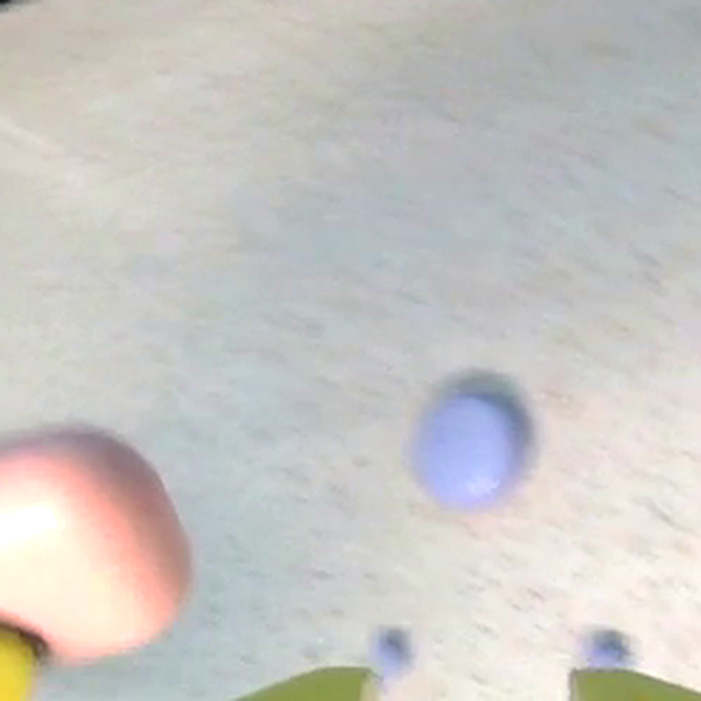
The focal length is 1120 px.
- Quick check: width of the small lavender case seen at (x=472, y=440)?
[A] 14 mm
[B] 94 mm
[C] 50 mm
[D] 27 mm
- [C] 50 mm
